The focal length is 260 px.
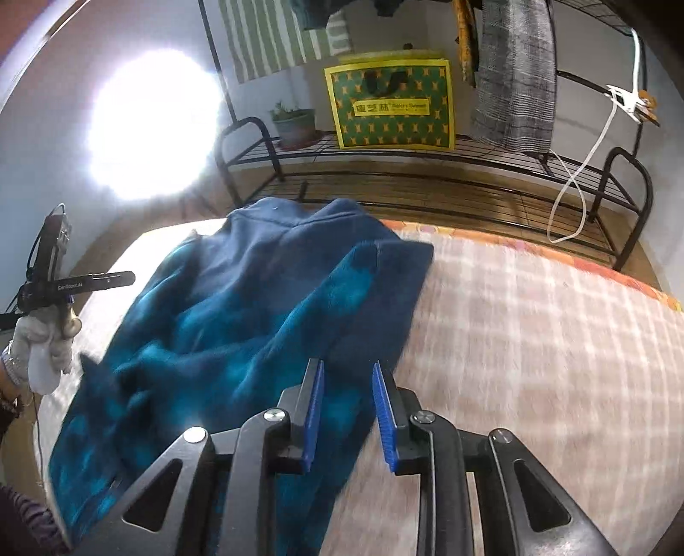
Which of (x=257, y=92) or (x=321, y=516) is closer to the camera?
(x=321, y=516)

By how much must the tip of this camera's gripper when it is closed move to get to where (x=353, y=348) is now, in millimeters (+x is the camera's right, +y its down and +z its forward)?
(5, 0, 46)

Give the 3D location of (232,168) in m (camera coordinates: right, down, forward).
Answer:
(-0.521, -0.586, 1.039)

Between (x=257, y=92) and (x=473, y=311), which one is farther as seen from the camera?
(x=257, y=92)

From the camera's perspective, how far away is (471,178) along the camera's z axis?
2.873 feet

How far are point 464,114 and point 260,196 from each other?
871 mm

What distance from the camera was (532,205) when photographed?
74.0 cm

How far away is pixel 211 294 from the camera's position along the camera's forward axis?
0.831ft

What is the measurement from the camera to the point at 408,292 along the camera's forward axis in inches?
8.25

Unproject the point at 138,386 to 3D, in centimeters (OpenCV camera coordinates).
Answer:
(-17.1, 7.6, 15.7)

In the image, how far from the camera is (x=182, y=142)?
1.338 ft

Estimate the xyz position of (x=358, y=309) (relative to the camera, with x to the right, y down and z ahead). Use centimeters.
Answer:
(1.0, 1.1, 19.2)

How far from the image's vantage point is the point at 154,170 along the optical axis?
0.41 metres

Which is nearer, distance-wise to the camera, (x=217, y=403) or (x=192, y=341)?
(x=217, y=403)

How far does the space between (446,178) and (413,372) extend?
88.0 centimetres

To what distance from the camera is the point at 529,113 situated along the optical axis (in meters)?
0.35

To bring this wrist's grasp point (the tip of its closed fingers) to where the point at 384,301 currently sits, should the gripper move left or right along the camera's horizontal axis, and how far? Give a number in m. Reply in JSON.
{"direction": "right", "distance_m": 0.029}

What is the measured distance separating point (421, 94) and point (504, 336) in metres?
0.62

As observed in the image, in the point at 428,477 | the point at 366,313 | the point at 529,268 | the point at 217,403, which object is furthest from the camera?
the point at 529,268

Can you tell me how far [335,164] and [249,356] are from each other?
111.7cm

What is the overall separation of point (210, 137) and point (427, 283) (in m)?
0.53

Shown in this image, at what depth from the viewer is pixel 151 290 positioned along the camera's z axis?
0.24m

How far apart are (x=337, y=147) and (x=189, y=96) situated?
51.2 centimetres

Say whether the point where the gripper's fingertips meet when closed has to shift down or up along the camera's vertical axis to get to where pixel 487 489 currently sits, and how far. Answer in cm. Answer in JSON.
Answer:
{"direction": "down", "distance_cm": 1.9}

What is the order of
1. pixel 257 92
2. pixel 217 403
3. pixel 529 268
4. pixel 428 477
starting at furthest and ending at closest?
pixel 257 92
pixel 529 268
pixel 217 403
pixel 428 477

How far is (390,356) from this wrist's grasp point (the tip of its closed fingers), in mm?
57

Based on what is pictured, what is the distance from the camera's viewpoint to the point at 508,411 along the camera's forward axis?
151 millimetres
